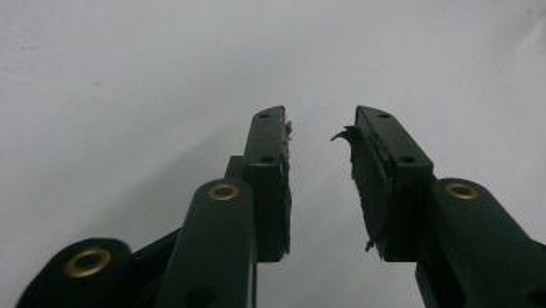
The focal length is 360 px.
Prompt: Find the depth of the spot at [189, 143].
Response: 14.6 centimeters

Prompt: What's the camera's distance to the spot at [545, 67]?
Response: 18.8 centimeters

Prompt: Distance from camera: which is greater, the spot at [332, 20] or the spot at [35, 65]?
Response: the spot at [332, 20]

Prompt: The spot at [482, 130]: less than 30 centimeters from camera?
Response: yes

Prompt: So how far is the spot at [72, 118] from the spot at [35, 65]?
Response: 3.0 centimeters

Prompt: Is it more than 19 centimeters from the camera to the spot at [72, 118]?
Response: no

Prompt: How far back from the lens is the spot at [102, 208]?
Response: 13.4 centimeters

